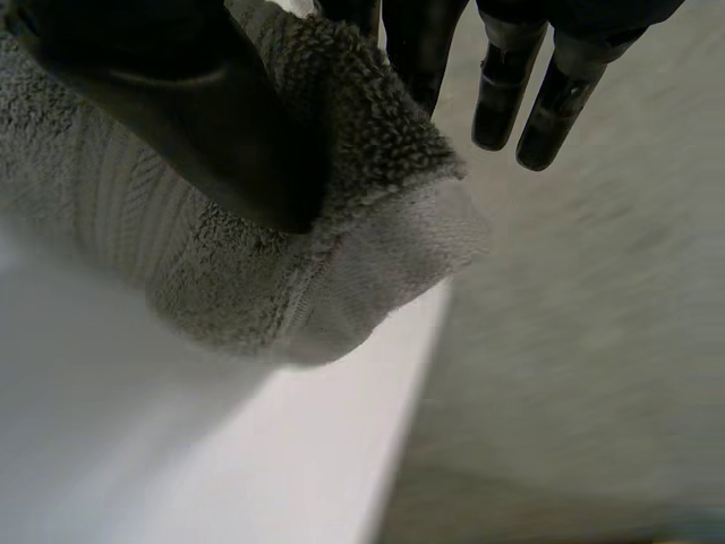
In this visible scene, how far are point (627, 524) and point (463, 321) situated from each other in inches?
18.47

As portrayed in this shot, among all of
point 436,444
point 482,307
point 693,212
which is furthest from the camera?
point 436,444

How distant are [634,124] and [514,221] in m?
0.186

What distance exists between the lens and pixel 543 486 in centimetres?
79.4

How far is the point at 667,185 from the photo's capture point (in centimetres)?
55.7

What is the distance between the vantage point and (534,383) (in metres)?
0.722

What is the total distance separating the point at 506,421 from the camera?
76.6 cm

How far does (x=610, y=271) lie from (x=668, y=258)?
0.071 m

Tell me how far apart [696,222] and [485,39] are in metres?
0.355

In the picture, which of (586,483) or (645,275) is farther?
(586,483)

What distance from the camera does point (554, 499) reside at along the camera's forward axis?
0.797m

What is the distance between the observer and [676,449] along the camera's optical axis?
27.06 inches

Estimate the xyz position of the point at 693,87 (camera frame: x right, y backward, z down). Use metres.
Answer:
(0.389, -0.513, -0.209)

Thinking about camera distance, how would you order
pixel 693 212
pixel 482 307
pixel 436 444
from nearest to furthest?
pixel 693 212 → pixel 482 307 → pixel 436 444

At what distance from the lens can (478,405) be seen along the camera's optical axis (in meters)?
0.770

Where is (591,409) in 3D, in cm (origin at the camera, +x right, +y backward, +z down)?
(37.3, -70.8, 22.6)

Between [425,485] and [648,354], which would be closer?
[648,354]

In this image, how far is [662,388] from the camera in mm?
658

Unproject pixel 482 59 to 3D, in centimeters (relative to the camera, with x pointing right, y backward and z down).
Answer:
(15.9, -57.2, -26.9)

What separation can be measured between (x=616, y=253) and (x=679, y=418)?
286 mm

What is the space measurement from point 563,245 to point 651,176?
13.6 cm

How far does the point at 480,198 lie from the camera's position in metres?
0.639

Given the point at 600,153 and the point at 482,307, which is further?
the point at 482,307
